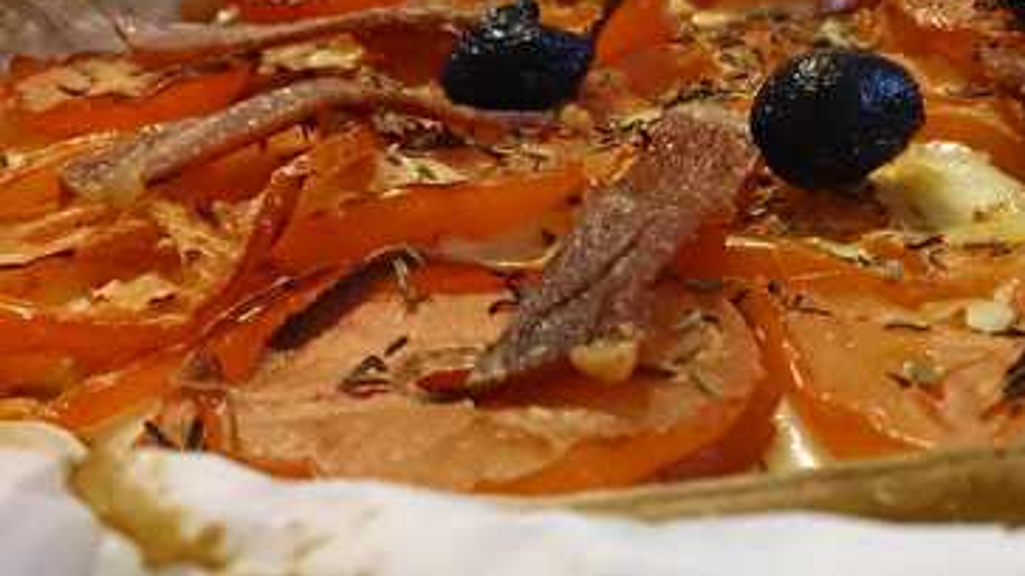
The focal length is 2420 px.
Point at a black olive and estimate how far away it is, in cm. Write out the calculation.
Location: (834, 117)
Endpoints: (755, 139), (919, 94)
Size in the image = √((919 − 755)² + (139 − 94)²) = 170 px
Real size ≈ 2.2 cm
Distance = focal length × real size / size in the image = 2420 × 2.2 / 170 = 31.3 cm
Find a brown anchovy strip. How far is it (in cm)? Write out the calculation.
Location: (249, 128)
Endpoints: (63, 173), (543, 117)
Size in the image = √((543 − 63)² + (173 − 117)²) = 483 px
Real size ≈ 6.6 cm
Distance = focal length × real size / size in the image = 2420 × 6.6 / 483 = 33.1 cm
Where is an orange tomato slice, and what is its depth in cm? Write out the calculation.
Location: (422, 218)
Endpoints: (272, 249), (583, 184)
Size in the image = √((583 − 272)² + (249 − 184)²) = 318 px
Real size ≈ 4.2 cm
Distance = focal length × real size / size in the image = 2420 × 4.2 / 318 = 32.0 cm
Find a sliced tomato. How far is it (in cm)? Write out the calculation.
Location: (506, 419)
Endpoints: (230, 408), (755, 391)
Size in the image = √((755 − 230)² + (408 − 391)²) = 525 px
Real size ≈ 5.8 cm
Distance = focal length × real size / size in the image = 2420 × 5.8 / 525 = 26.7 cm
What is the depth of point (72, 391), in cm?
29.5
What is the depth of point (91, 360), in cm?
30.1
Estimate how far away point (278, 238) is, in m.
0.31
